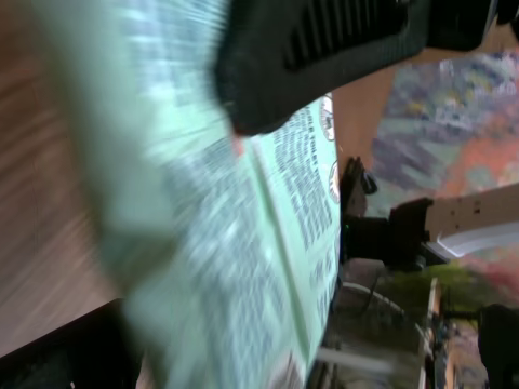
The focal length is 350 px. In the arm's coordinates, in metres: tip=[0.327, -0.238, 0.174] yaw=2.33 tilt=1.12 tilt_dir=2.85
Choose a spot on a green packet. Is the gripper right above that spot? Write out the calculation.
Green packet: pixel (215, 204)
Where the gripper would land: (4, 256)
Error right in the picture ≈ -0.043 m (measured in the arm's xy plane; from this camera angle, the point appears right of the landing spot)
Error up in the picture ≈ 0.032 m
Picture right, in the arm's axes = (cos(yaw), sin(yaw)) = (cos(2.33), sin(2.33)) = (-0.688, 0.725)
Picture up, in the arm's axes = (-sin(yaw), cos(yaw)) = (-0.725, -0.688)
Move = error right × picture right + error up × picture up = -0.043 × (-0.688, 0.725) + 0.032 × (-0.725, -0.688) = (0.006, -0.053) m
Goal = tip + move = (0.327, -0.238) + (0.006, -0.053) = (0.333, -0.291) m
Distance to move = √(0.006² + (-0.053)²) = 0.053 m
Lined up (within 0.02 m)? 0.053 ≥ 0.02, so no
